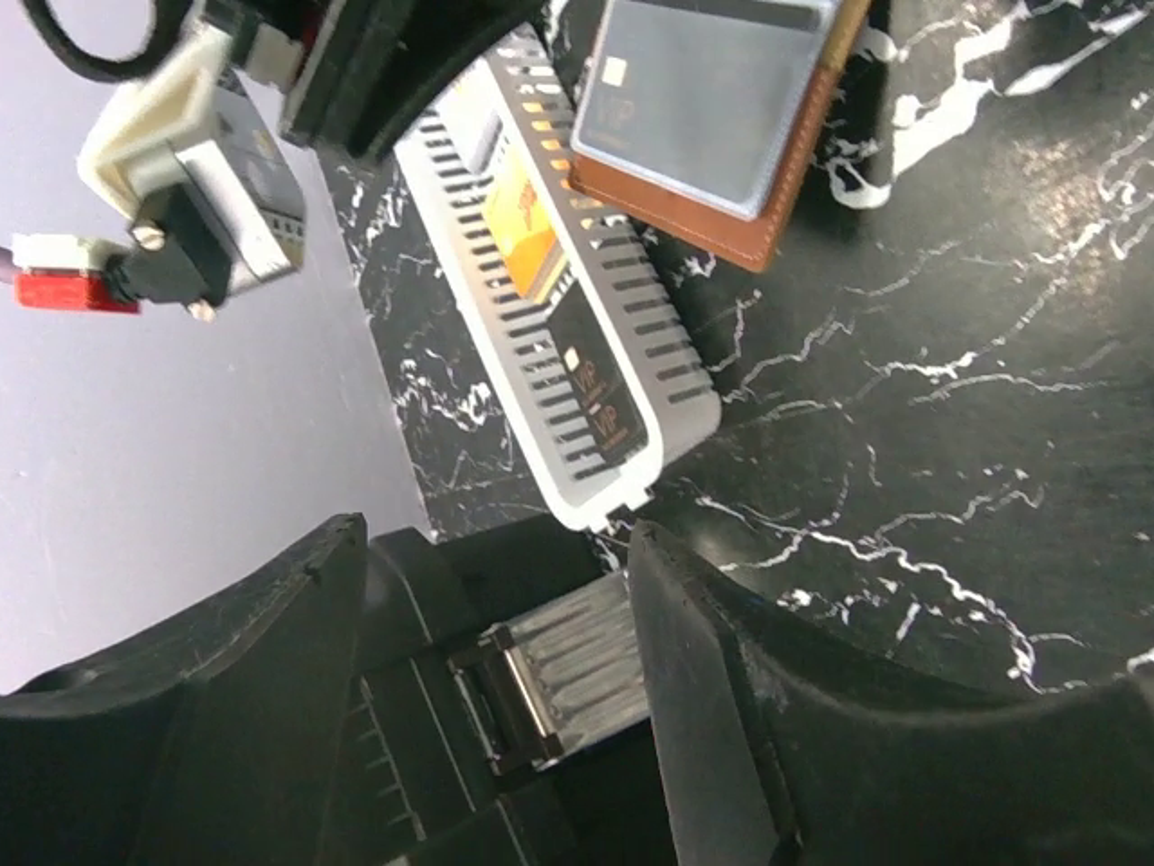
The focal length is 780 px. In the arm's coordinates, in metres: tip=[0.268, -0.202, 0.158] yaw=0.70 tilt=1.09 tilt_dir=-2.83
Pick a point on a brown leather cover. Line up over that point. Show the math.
Brown leather cover: pixel (740, 239)
Where the gripper would land: (965, 370)
Offset right in the image: about -0.066 m
Offset up in the image: about 0.022 m
Image right, in the arm's axes = (cos(yaw), sin(yaw)) = (cos(0.70), sin(0.70)) = (0.765, 0.644)
Image up, in the arm's axes = (-sin(yaw), cos(yaw)) = (-0.644, 0.765)
Move = offset right * image right + offset up * image up = -0.066 * (0.765, 0.644) + 0.022 * (-0.644, 0.765) = (-0.065, -0.026) m
Target = tip + move = (0.268, -0.202) + (-0.065, -0.026) = (0.203, -0.228) m
Length of the move = sqrt((-0.065)^2 + (-0.026)^2) = 0.070 m
Lined up to begin with (within 0.02 m)? 0.070 >= 0.02, so no
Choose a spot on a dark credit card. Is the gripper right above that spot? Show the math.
Dark credit card: pixel (601, 392)
Where the gripper would land: (965, 370)
Offset right in the image: about -0.153 m
Offset up in the image: about -0.074 m
Image right, in the arm's axes = (cos(yaw), sin(yaw)) = (cos(0.70), sin(0.70)) = (0.765, 0.644)
Image up, in the arm's axes = (-sin(yaw), cos(yaw)) = (-0.644, 0.765)
Move = offset right * image right + offset up * image up = -0.153 * (0.765, 0.644) + (-0.074) * (-0.644, 0.765) = (-0.069, -0.155) m
Target = tip + move = (0.268, -0.202) + (-0.069, -0.155) = (0.199, -0.357) m
Length of the move = sqrt((-0.069)^2 + (-0.155)^2) = 0.170 m
Lined up (within 0.02 m)? 0.170 >= 0.02, so no
